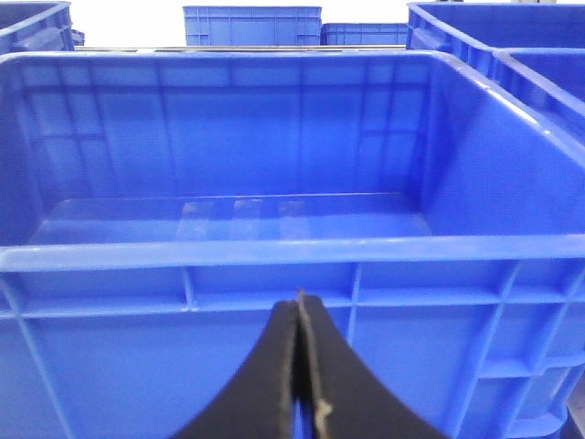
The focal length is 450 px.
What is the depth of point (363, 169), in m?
0.463
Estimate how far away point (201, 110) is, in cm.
42.2
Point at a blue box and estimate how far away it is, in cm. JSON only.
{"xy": [490, 27], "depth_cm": 64.9}
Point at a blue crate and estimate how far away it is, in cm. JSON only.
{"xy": [210, 25], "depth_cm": 105.8}
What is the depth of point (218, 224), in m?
0.434
